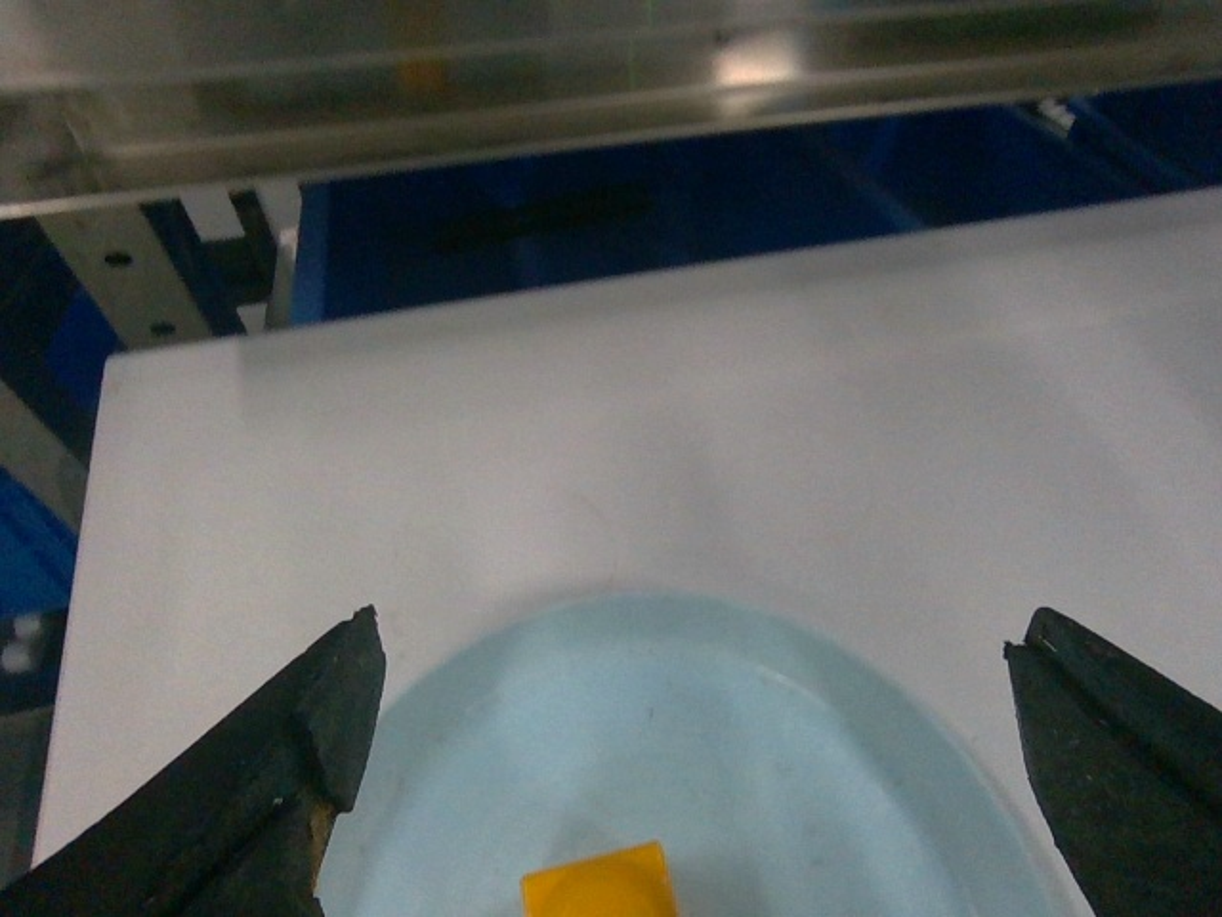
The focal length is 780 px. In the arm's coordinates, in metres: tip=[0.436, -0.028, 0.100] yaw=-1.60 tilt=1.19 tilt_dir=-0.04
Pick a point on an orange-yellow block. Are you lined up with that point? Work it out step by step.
Orange-yellow block: pixel (625, 883)
Where the gripper would land if it went straight down: (655, 854)
Error right in the picture: about -0.009 m
Error up in the picture: about -0.015 m
Picture right, in the arm's axes = (cos(yaw), sin(yaw)) = (cos(-1.60), sin(-1.60)) = (-0.029, -1.000)
Picture up, in the arm's axes = (-sin(yaw), cos(yaw)) = (1.000, -0.029)
Move = error right * picture right + error up * picture up = -0.009 * (-0.029, -1.000) + (-0.015) * (1.000, -0.029) = (-0.015, 0.009) m
Target = tip + move = (0.436, -0.028) + (-0.015, 0.009) = (0.421, -0.019) m
Distance to move = sqrt((-0.015)^2 + 0.009^2) = 0.017 m
Lined up (within 0.02 m)? 0.017 < 0.02, so yes
